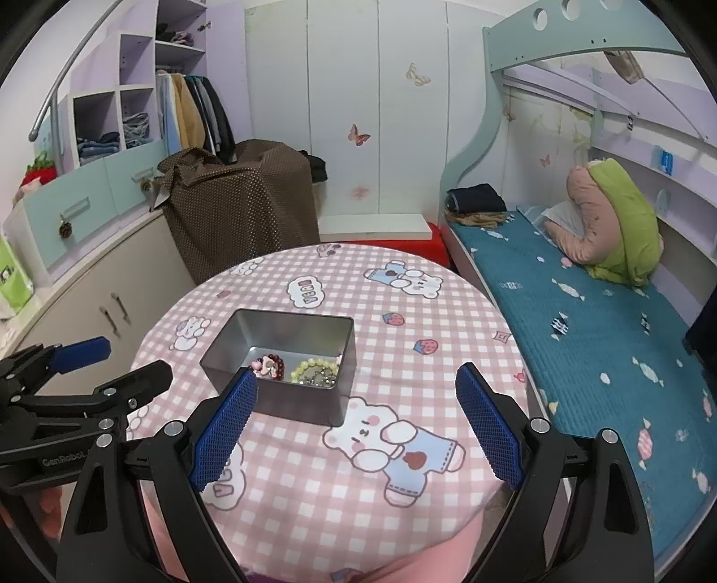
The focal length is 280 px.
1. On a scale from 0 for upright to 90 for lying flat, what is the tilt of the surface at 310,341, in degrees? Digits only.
2
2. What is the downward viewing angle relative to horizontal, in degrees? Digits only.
35
